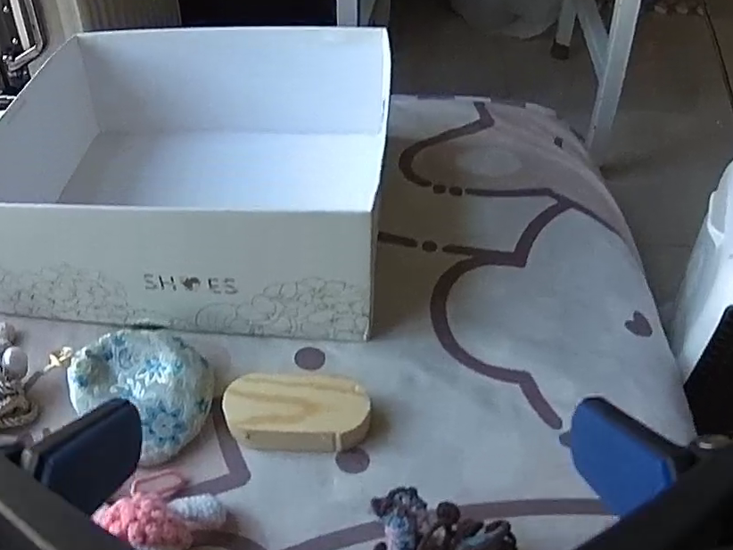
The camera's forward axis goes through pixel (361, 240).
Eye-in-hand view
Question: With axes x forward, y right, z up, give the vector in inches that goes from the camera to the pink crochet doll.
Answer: [12.4, -4.3, -5.8]

